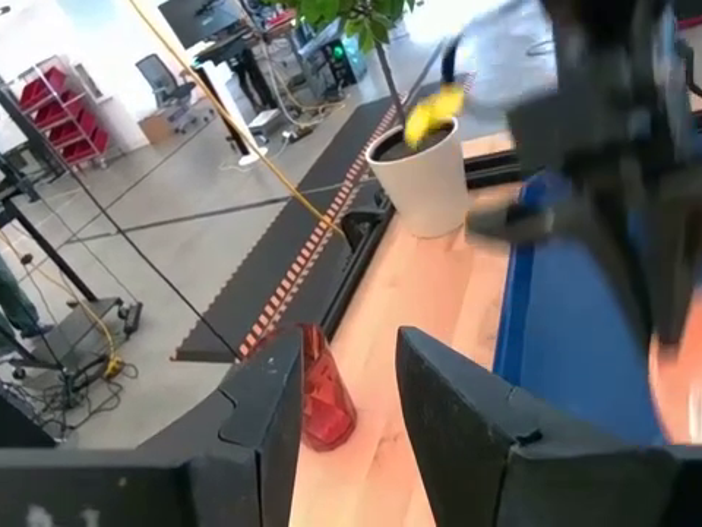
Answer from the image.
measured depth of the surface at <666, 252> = 0.24 metres
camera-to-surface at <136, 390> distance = 2.39 metres
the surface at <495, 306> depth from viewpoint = 0.57 metres
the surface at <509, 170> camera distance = 0.77 metres
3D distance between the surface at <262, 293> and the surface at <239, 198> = 1.65 metres
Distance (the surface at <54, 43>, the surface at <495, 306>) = 6.83 metres
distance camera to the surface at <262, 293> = 2.66 metres
